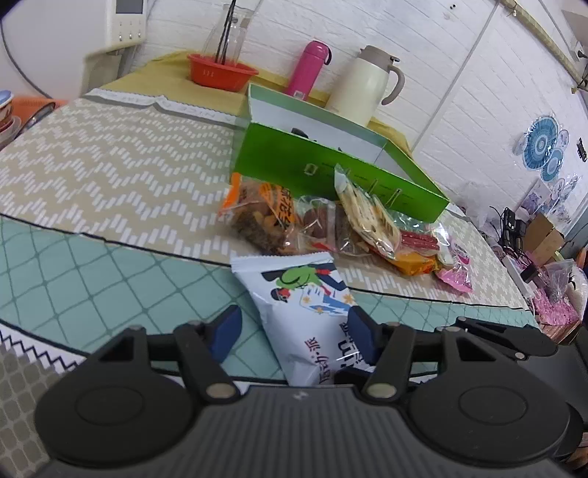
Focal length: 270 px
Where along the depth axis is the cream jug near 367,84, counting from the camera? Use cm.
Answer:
61.8
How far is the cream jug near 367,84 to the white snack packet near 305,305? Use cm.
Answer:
66.9
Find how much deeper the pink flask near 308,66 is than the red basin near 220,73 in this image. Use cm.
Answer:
10.6
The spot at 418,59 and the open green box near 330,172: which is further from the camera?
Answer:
spot at 418,59
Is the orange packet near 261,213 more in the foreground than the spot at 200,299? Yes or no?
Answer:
no
